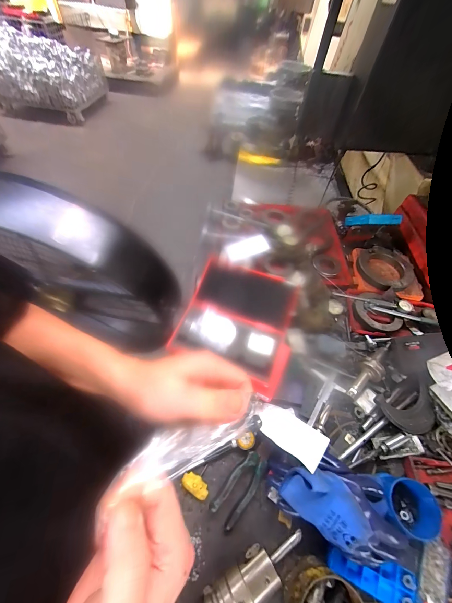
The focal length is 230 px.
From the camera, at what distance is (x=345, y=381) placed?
0.59 meters

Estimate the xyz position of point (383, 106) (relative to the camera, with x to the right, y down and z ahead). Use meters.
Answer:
(0.529, -0.656, 0.788)

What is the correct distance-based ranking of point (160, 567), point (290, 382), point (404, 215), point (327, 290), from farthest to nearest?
point (404, 215), point (327, 290), point (290, 382), point (160, 567)

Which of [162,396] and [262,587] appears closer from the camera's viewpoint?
[162,396]

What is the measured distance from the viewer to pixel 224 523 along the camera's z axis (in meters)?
0.43

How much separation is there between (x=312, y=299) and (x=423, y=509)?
1.574ft

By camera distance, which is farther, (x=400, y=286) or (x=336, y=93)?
(x=336, y=93)

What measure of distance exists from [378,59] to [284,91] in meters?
1.76

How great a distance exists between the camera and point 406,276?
0.72 metres

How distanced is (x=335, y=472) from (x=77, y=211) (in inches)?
32.66

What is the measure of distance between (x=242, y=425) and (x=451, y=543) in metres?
0.58

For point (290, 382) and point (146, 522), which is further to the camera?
point (290, 382)

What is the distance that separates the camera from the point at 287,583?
0.38m

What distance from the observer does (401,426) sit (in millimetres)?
524

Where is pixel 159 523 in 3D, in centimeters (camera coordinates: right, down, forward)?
(-4.5, 15.1, 15.9)

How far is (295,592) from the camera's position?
0.36 meters

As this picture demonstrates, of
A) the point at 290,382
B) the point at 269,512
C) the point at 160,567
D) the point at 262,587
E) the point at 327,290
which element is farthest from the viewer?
the point at 327,290

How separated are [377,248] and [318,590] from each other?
84.7 centimetres

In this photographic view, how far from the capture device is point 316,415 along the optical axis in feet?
1.77

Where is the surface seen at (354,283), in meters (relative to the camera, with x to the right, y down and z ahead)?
(0.419, -0.058, 0.767)

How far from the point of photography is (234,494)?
0.46 metres

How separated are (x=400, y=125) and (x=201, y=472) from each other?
123.5 centimetres

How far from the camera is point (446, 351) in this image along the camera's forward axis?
1.886 ft
